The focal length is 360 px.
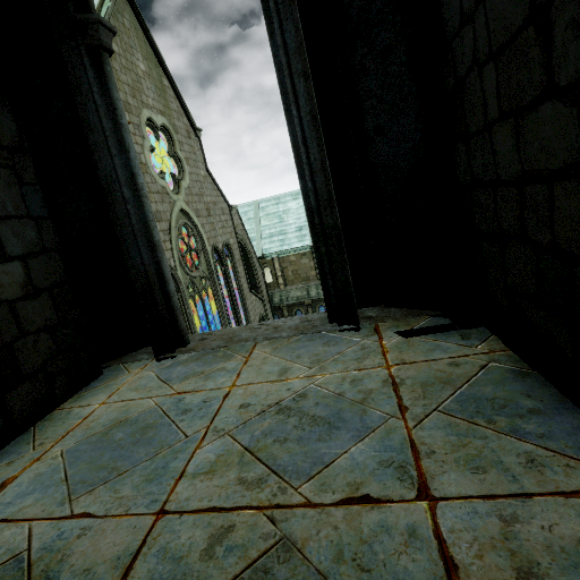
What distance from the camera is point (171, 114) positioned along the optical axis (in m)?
19.1

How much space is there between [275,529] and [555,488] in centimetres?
108

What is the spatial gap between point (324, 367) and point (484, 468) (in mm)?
1378

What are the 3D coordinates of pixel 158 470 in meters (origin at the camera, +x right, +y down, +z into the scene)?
(-0.75, 1.01, 2.02)

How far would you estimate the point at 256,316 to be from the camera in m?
28.2

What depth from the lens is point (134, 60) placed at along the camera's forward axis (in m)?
16.1

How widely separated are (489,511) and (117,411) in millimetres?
2579

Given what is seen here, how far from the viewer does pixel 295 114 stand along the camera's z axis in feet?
10.2

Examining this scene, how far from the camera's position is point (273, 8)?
2.93 meters

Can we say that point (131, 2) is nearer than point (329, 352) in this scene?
No

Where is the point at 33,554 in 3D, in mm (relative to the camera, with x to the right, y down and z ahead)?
(-1167, 1199, 1610)

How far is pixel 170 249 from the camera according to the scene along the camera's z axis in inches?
642

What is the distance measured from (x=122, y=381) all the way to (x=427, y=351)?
2.79 m

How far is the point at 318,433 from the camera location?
2.06m

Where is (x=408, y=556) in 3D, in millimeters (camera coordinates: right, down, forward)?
(401, 912, 1291)

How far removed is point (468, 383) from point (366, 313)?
156cm

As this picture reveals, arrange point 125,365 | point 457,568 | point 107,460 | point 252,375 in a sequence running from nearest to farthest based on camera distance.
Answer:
point 457,568
point 107,460
point 252,375
point 125,365

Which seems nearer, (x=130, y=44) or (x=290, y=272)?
(x=130, y=44)

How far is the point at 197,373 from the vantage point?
3285 millimetres

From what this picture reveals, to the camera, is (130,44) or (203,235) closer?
(130,44)

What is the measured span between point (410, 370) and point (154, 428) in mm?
1798

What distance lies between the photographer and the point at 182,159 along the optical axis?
1944cm

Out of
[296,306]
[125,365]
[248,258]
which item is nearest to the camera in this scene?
[125,365]
